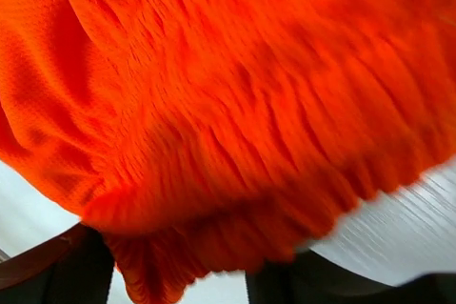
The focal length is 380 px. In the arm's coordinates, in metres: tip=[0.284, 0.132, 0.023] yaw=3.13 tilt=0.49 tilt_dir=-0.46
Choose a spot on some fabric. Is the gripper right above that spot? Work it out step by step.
Fabric: pixel (208, 92)
Spot straight below the gripper: (193, 189)
Error right in the picture ≈ 0.020 m
Error up in the picture ≈ 0.065 m
Picture right, in the arm's axes = (cos(yaw), sin(yaw)) = (cos(3.13), sin(3.13)) = (-1.000, 0.012)
Picture up, in the arm's axes = (-sin(yaw), cos(yaw)) = (-0.012, -1.000)
Move = error right × picture right + error up × picture up = 0.020 × (-1.000, 0.012) + 0.065 × (-0.012, -1.000) = (-0.021, -0.065) m
Goal = tip + move = (0.284, 0.132) + (-0.021, -0.065) = (0.263, 0.067) m
Length of the move = √((-0.021)² + (-0.065)²) = 0.068 m
Lined up (within 0.02 m)? 0.068 ≥ 0.02, so no
